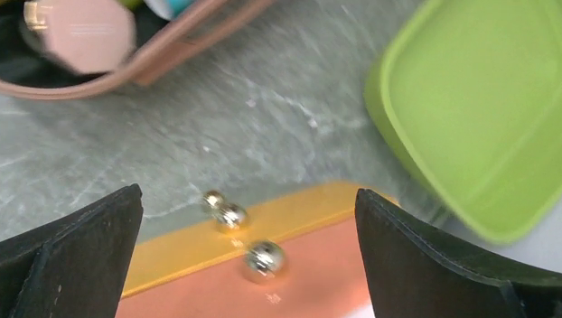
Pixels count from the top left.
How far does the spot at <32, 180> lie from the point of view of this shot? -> 35.1 cm.
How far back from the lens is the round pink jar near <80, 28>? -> 27.7 cm.
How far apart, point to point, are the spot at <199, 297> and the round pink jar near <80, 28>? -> 21.0 cm.
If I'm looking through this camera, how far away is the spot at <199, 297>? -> 21.7 cm.
